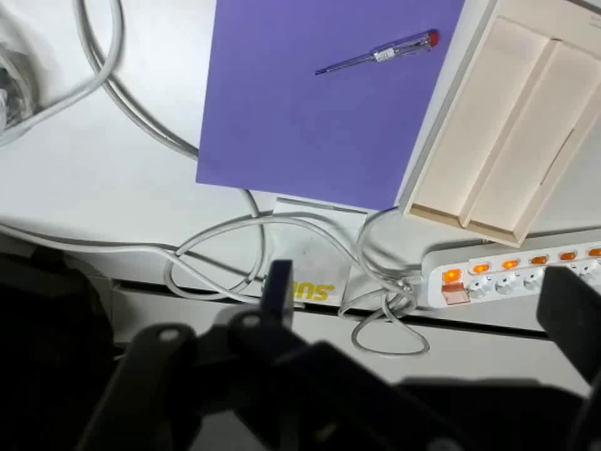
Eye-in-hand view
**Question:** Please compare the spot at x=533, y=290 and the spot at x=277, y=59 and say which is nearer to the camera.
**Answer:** The spot at x=277, y=59 is nearer.

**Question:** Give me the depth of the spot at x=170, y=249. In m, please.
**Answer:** It's about 0.633 metres away.

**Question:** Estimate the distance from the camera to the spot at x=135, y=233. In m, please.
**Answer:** That's 0.619 metres.

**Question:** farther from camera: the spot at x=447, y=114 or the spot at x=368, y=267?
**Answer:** The spot at x=368, y=267 is more distant.

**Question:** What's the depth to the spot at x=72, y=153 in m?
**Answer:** Roughly 0.560 metres from the viewpoint.

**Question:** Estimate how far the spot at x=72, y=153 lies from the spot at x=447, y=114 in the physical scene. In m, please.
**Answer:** Approximately 0.444 metres.

